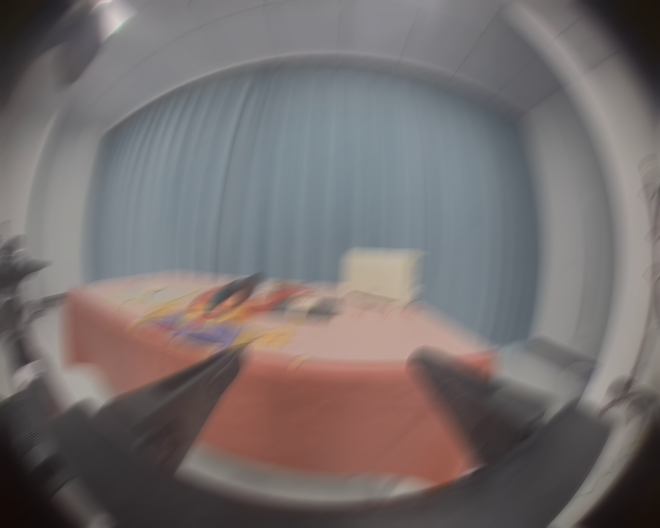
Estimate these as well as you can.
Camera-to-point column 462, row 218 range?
approx. 1.2 m

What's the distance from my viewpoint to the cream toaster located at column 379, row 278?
approx. 0.5 m

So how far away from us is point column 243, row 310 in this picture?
approx. 0.4 m

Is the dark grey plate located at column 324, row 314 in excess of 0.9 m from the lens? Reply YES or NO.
NO

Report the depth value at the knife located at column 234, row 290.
approx. 0.4 m

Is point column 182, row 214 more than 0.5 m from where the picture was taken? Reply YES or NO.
YES

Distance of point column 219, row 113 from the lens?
approx. 1.2 m

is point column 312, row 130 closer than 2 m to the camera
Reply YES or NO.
YES

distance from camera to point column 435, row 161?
approx. 1.2 m

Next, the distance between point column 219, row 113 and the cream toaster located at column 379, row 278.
approx. 2.0 m

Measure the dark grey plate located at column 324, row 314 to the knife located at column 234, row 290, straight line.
approx. 0.2 m

